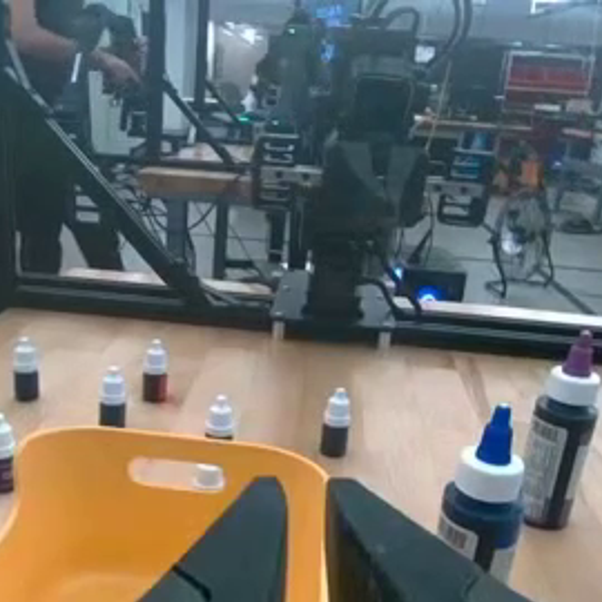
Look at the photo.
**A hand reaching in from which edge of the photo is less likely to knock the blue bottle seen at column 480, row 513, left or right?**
left

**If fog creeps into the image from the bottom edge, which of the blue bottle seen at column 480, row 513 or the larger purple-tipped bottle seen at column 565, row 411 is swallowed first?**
the blue bottle

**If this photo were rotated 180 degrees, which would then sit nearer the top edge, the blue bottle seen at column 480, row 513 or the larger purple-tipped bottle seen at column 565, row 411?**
the blue bottle

